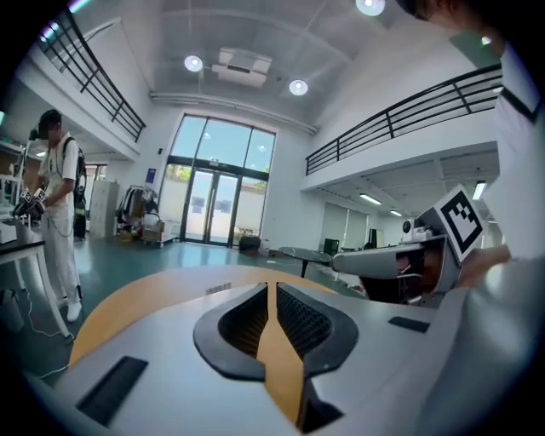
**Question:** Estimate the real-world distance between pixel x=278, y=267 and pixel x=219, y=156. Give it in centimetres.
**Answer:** As the crow flies, pixel x=278, y=267 to pixel x=219, y=156 is 358.9 cm.

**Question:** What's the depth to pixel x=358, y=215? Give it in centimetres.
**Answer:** Pixel x=358, y=215 appears at a camera distance of 509.2 cm.

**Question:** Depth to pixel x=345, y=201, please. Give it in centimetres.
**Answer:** In camera coordinates, pixel x=345, y=201 has a depth of 480.3 cm.

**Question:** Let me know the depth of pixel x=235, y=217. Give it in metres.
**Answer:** In camera coordinates, pixel x=235, y=217 has a depth of 3.829 m.

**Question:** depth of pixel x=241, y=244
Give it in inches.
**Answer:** The range from the camera to pixel x=241, y=244 is 135.7 in.

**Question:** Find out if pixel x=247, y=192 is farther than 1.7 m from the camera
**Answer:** yes

